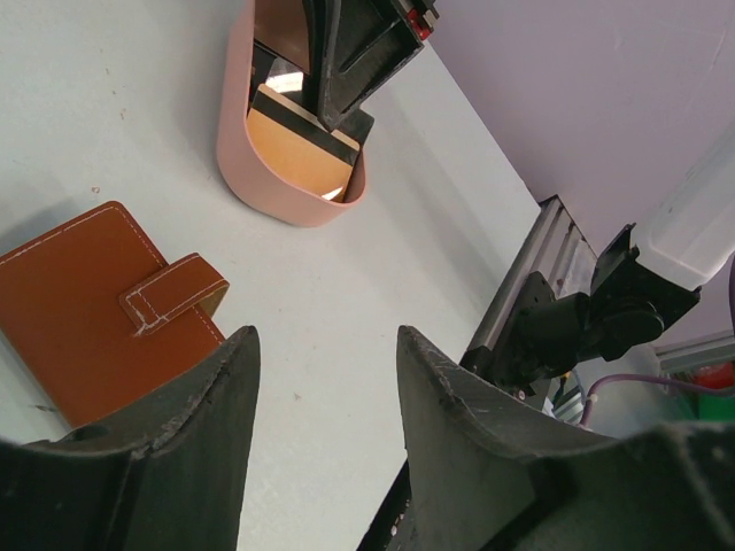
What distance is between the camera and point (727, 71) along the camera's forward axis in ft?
1.935

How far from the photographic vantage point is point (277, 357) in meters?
0.293

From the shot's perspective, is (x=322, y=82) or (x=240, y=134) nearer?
(x=240, y=134)

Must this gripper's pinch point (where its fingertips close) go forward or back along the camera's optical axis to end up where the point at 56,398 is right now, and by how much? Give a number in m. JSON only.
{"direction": "forward", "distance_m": 0.044}

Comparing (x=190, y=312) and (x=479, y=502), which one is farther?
(x=190, y=312)

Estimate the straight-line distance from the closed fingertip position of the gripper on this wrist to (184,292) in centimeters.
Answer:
10.1

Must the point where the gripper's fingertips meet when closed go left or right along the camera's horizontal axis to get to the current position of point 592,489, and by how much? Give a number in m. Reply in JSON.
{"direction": "right", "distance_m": 0.032}

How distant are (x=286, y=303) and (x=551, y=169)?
550mm

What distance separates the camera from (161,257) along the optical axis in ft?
0.730

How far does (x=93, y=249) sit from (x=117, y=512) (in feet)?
0.615

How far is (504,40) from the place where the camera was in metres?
0.673

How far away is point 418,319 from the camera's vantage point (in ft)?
1.327

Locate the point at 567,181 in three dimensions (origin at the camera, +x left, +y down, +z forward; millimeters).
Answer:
(-286, -134, 730)

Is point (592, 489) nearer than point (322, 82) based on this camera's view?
Yes

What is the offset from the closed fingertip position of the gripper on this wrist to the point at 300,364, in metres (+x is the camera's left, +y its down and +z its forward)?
(0.030, 0.037, 0.154)

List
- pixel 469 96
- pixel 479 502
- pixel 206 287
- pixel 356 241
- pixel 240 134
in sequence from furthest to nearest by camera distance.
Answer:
pixel 469 96 > pixel 356 241 > pixel 240 134 > pixel 206 287 > pixel 479 502

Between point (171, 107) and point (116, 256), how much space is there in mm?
139

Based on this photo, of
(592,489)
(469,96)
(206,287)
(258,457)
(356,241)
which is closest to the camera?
(592,489)

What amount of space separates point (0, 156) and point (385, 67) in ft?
0.752

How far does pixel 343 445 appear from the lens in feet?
0.994

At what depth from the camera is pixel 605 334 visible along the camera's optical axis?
420 millimetres

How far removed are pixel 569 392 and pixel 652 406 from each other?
8.91 inches

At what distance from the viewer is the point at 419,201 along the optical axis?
1.560 feet

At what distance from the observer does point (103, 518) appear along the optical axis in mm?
53

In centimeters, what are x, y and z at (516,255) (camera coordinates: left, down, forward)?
(-16.7, -2.3, 57.4)

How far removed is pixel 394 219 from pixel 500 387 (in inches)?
6.71

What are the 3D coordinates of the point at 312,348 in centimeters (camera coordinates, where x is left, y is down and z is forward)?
(3.6, 4.7, 31.5)
